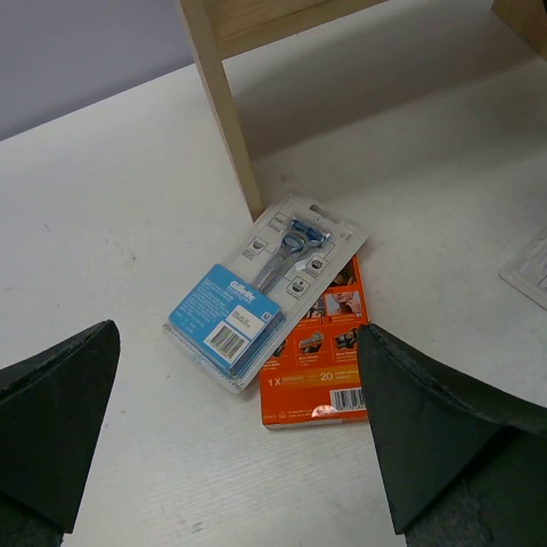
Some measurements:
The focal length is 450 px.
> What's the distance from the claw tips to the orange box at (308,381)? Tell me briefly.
Straight-line range from the fingertips to the orange box at (308,381): 23.6 cm.
